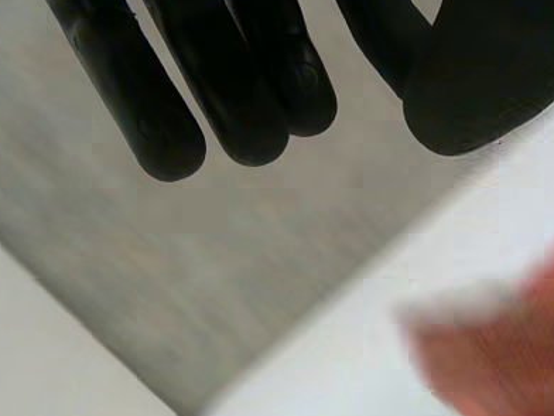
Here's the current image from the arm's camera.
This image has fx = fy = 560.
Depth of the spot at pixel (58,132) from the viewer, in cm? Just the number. 61.9
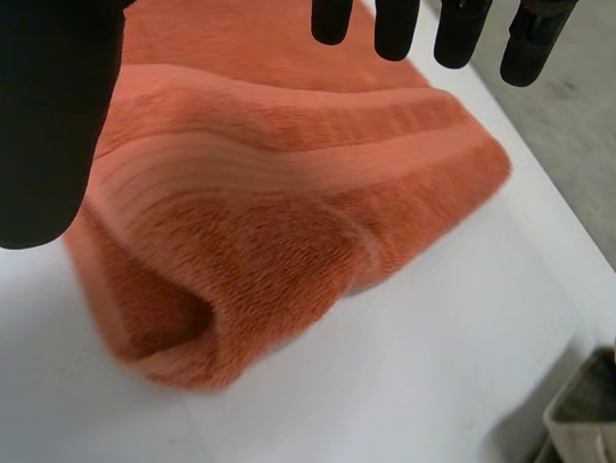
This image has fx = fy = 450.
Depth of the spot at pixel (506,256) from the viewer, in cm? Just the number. 39.3
